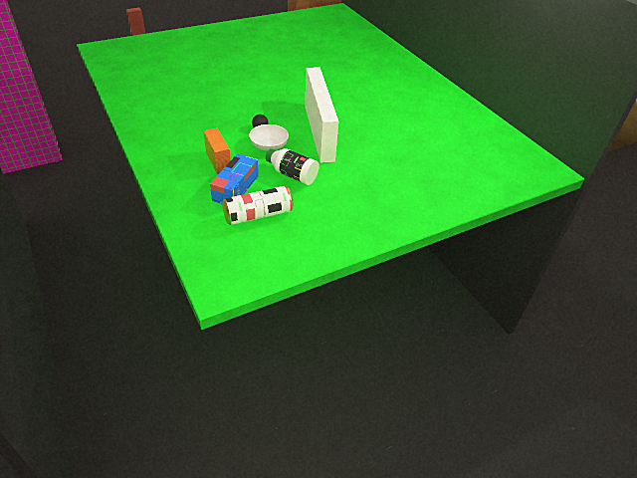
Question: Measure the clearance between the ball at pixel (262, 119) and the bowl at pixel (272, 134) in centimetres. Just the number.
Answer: 1.0

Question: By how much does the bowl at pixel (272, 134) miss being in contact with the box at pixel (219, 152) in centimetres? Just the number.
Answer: 6.7

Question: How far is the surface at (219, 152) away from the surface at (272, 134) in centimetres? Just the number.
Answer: 18.2

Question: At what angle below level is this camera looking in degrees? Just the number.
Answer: 45

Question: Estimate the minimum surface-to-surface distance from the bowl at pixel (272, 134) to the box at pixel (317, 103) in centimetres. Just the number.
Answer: 6.5

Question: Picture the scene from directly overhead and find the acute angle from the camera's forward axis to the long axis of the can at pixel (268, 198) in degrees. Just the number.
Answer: 65

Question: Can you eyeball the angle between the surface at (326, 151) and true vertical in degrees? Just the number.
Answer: 0

